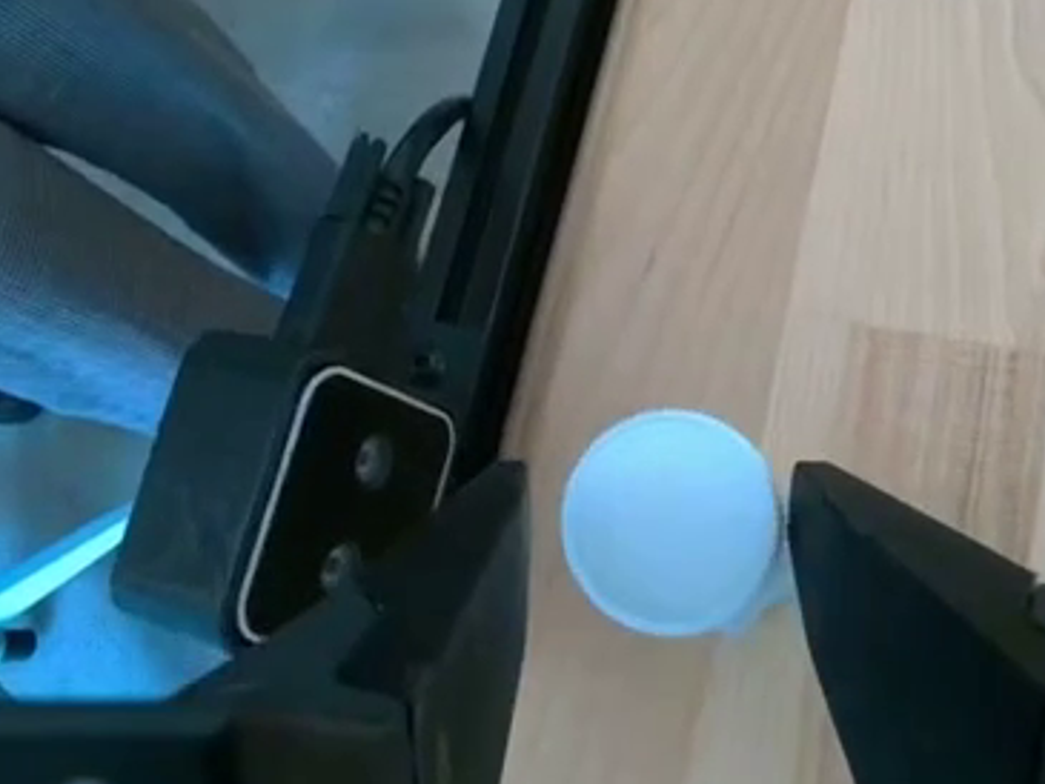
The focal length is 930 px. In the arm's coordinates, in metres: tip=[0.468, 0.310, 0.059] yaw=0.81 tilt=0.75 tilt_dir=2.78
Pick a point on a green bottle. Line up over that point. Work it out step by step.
Green bottle: pixel (674, 519)
Spot straight below the gripper: (669, 508)
Error right in the image: about 0.001 m
Error up in the image: about -0.002 m
Image right, in the arm's axes = (cos(yaw), sin(yaw)) = (cos(0.81), sin(0.81)) = (0.689, 0.724)
Image up, in the arm's axes = (-sin(yaw), cos(yaw)) = (-0.724, 0.689)
Move = error right * image right + error up * image up = 0.001 * (0.689, 0.724) + (-0.002) * (-0.724, 0.689) = (0.002, -0.001) m
New position = tip + move = (0.468, 0.310) + (0.002, -0.001) = (0.470, 0.309) m
Length of the move = sqrt(0.002^2 + (-0.001)^2) = 0.002 m
Lined up before moving (within 0.02 m)? 0.002 < 0.02, so yes
